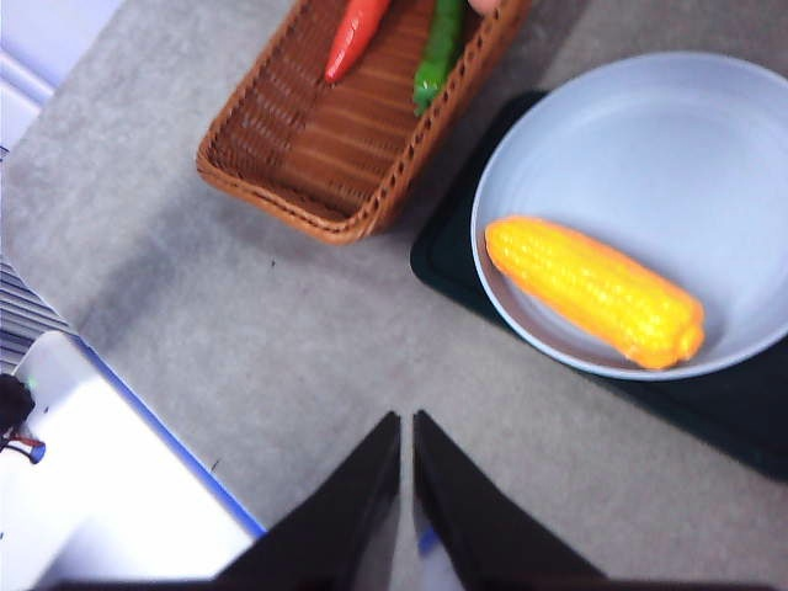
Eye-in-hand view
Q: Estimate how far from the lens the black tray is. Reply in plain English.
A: Roughly 11.1 in.
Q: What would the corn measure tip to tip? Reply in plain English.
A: Around 5.2 in long.
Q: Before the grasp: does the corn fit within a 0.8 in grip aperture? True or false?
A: false
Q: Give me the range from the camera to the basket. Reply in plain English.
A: About 17.9 in.
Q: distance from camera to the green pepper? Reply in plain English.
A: Approximately 16.1 in.
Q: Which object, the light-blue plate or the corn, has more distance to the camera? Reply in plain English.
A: Looks like the light-blue plate.
